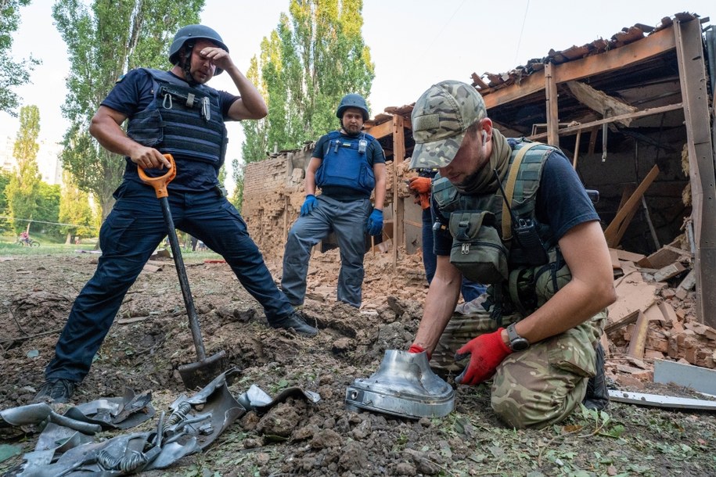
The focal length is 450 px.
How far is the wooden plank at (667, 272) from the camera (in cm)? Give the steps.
Endpoints: (653, 279), (683, 265)
Physical span ≈ 38.4 cm
Span in the image = sqrt((683 - 653)^2 + (279 - 265)^2) = 33 px
Depth = focal length * physical span / span in the image = 450 * 38.4 / 33 = 523.6 cm
